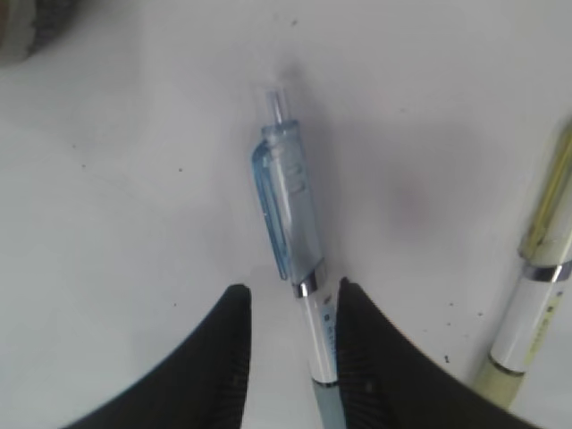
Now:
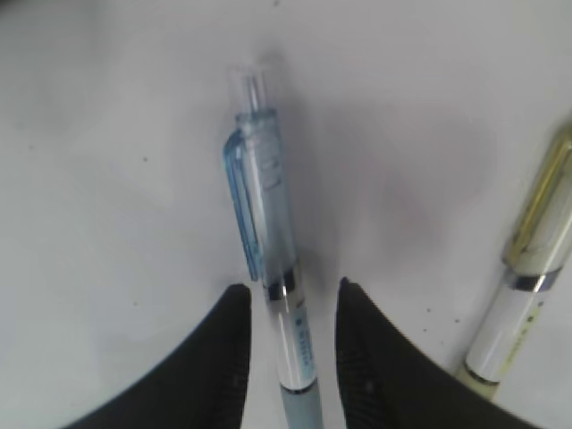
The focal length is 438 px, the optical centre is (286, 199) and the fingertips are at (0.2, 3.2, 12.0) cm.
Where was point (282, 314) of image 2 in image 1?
[310, 310]
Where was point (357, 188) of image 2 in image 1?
[376, 191]
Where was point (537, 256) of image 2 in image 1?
[553, 248]
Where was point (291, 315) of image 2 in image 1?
[319, 310]
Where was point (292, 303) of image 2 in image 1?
[320, 299]
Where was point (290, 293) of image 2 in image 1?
[316, 291]
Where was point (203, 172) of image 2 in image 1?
[234, 180]
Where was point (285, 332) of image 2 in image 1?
[314, 327]
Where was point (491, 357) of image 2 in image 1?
[514, 348]
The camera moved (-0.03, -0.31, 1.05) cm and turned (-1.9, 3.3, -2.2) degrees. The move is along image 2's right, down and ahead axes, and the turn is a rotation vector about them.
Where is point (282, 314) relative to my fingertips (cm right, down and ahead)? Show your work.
In image 1: (310, 310)
Lens distortion: small
Corrected for the turn = (310, 310) rotated by (1.9, -3.3, 2.2) degrees = (281, 295)
Disparity in y = 295 - 314 = -19 px
Pixels from centre = 295 - 199 = 96 px
Depth = (focal length * move down - pixels from centre * move ahead) / disparity = (438 * (-0.31) - 96 * 1.05) / (-19) = (-135.78 - 100.8) / (-19) = -236.58 / (-19) = 12.5 cm
Right of the camera = (x - centre x) * depth / focal length = (282 - 286) * 12.5 / 438 = -0.1 cm
Down from the camera = (y - centre y) * depth / focal length = (314 - 199) * 12.5 / 438 = 3.3 cm
Offset = (right, down, depth) - fingertips = (-0.1, 3.3, 12.5) - (0.2, 3.2, 12.0) = (-0.3, 0.1, 0.5) cm
Is that point where the fingertips would close? yes
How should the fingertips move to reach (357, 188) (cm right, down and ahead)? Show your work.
In image 1: (376, 191)
Lens distortion: small
Corrected for the turn = (376, 191) rotated by (1.9, -3.3, 2.2) degrees = (351, 180)
Disparity in y = 180 - 188 = -8 px, too small to triangulate
Depth by eye ~ 12.3 cm
Right of the camera = (x - centre x) * depth / focal length = (357 - 286) * 12.3 / 438 = 2.0 cm
Down from the camera = (y - centre y) * depth / focal length = (188 - 199) * 12.3 / 438 = -0.3 cm
Offset = (right, down, depth) - fingertips = (2.0, -0.3, 12.3) - (0.2, 3.2, 12.0) = (1.8, -3.5, 0.3) cm
Is that point where the fingertips would close? no
